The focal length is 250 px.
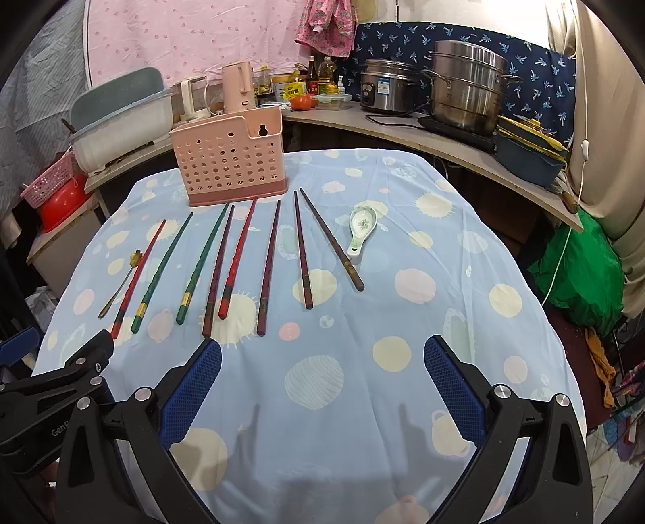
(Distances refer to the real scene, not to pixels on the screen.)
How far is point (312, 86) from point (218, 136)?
1097 millimetres

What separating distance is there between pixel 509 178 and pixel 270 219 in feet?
1.94

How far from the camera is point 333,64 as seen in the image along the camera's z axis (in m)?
0.95

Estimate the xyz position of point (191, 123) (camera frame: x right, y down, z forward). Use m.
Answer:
(-0.238, -0.264, 0.345)

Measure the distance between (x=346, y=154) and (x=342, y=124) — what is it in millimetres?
316

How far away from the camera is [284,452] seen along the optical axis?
14.4cm

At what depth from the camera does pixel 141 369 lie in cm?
18.3

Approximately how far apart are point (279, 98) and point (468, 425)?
53.61 inches

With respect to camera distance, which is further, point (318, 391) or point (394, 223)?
point (394, 223)

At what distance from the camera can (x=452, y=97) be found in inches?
23.17

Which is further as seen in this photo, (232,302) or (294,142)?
(294,142)

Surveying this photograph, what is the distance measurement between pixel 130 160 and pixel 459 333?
2.974ft

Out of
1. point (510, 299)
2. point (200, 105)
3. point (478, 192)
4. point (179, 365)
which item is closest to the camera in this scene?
point (179, 365)

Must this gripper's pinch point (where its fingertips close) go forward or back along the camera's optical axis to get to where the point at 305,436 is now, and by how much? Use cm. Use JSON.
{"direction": "forward", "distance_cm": 2.4}

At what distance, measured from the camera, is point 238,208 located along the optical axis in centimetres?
38.1

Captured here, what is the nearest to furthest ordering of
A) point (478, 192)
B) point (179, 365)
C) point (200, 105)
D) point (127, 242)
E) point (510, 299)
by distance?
1. point (179, 365)
2. point (510, 299)
3. point (127, 242)
4. point (478, 192)
5. point (200, 105)

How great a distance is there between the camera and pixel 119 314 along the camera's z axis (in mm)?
227

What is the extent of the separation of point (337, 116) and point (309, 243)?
782 mm

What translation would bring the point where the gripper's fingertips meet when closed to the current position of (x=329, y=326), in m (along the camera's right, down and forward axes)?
(0.004, 0.015, 0.098)

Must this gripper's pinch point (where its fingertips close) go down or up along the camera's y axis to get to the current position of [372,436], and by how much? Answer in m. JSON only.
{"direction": "down", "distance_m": 0.084}

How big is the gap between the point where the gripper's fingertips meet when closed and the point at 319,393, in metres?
0.08

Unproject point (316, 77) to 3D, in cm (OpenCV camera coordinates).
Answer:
(-4.2, -104.0, 104.6)

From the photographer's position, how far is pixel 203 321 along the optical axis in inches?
9.07

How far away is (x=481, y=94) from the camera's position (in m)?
0.52

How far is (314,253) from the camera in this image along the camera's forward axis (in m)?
0.30

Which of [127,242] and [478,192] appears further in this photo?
[478,192]

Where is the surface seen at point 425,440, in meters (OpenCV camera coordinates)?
(0.075, 0.126, 0.144)
